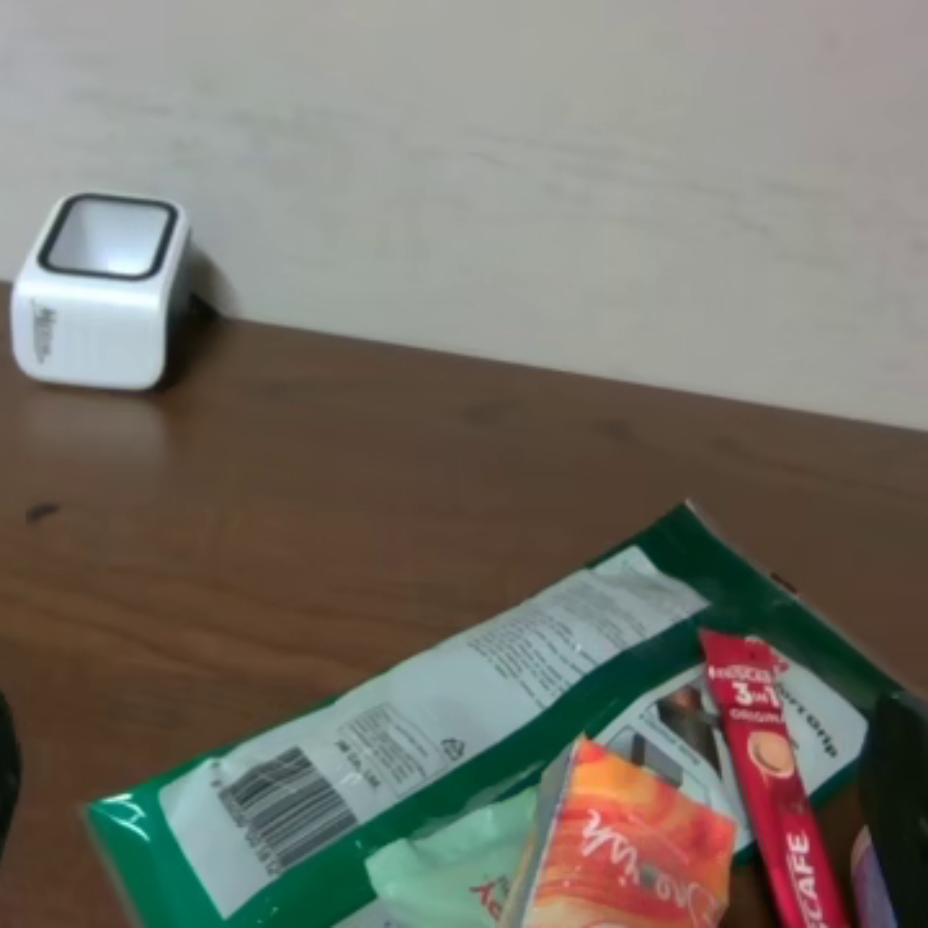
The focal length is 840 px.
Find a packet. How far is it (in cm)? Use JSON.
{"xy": [630, 846], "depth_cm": 20.8}
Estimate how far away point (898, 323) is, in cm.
57.8
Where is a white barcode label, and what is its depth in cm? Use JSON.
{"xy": [287, 808], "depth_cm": 25.8}
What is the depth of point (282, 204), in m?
0.58
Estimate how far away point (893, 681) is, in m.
0.35
